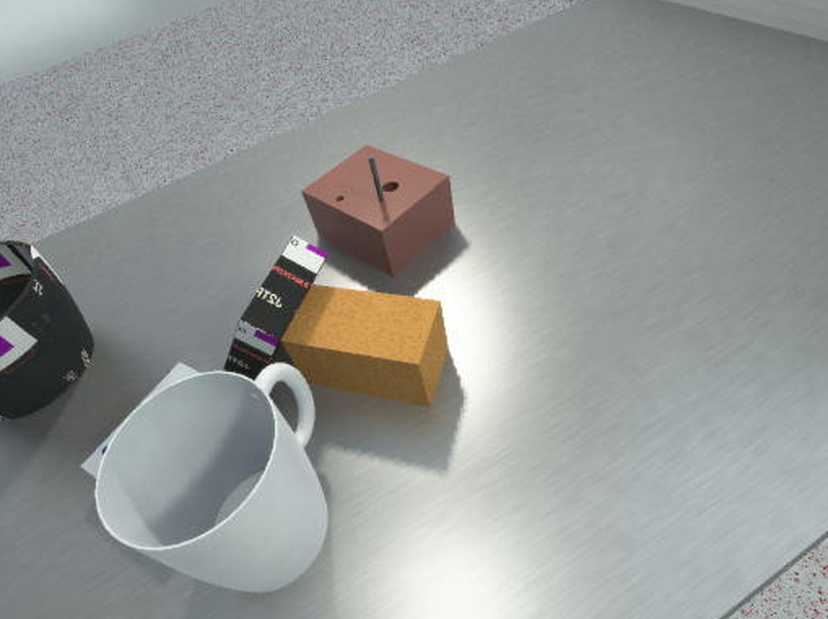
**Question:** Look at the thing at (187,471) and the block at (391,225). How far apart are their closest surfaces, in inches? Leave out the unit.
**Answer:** 6

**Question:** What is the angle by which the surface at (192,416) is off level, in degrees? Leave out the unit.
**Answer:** 89

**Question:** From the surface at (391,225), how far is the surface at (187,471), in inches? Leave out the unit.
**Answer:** 9

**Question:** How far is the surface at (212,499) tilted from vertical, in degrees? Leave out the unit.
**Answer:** 8

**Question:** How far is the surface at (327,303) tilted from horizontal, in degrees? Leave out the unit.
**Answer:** 0

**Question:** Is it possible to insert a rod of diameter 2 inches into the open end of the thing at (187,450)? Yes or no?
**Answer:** yes

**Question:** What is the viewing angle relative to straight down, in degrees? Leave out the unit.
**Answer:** 41

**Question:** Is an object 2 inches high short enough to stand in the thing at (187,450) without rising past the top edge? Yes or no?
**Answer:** yes

